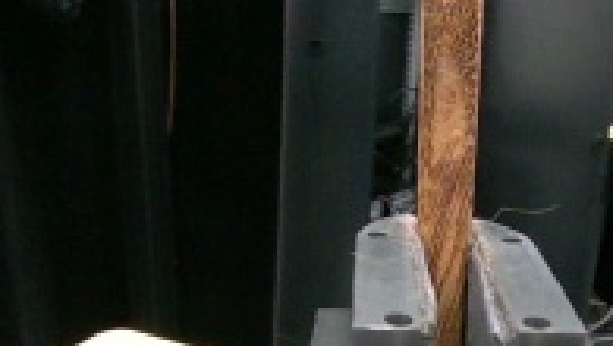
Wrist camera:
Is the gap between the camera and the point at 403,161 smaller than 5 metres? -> yes
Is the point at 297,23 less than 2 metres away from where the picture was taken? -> yes
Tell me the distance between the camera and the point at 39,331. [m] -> 1.43
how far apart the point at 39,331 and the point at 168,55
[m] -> 0.63
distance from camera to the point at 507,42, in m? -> 1.83
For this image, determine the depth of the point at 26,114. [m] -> 1.35
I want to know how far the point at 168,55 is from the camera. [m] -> 1.49
